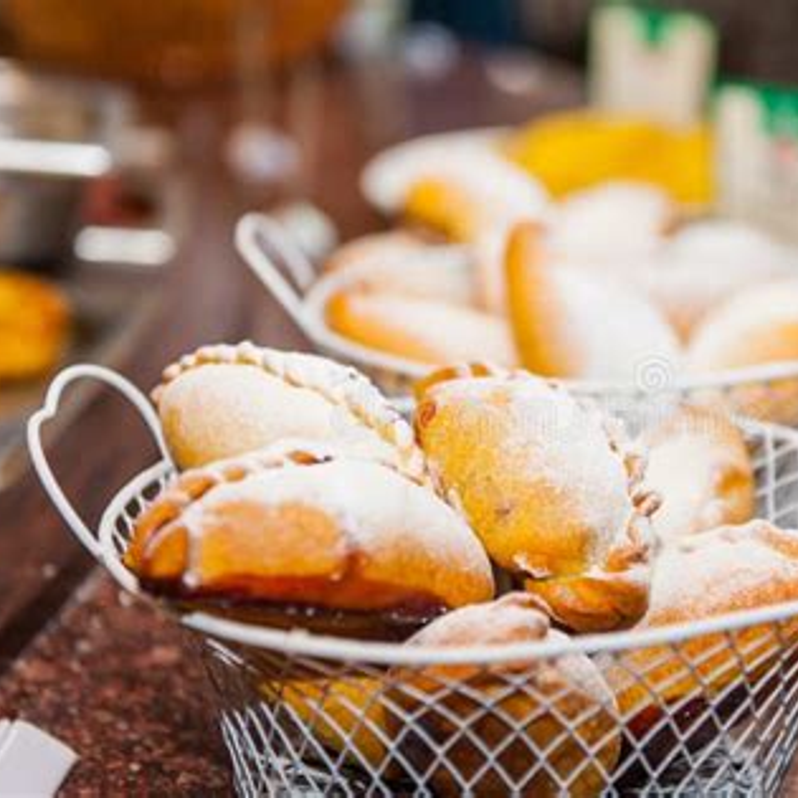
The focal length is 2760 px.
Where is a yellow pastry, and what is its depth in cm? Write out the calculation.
Location: (310, 543)
Edge pixels: (135, 525), (487, 558)
Size in pixels = √((487 − 135)² + (558 − 525)²) = 354 px
Physical size ≈ 9.8 cm
Depth = focal length × physical size / size in pixels = 2760 × 9.8 / 354 = 76.4 cm
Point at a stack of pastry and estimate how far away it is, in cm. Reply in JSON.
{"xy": [586, 279], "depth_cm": 104.2}
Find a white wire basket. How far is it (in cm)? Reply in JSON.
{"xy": [662, 381], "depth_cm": 98.2}
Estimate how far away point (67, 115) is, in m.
1.481
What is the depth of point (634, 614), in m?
0.800
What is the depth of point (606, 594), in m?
0.794
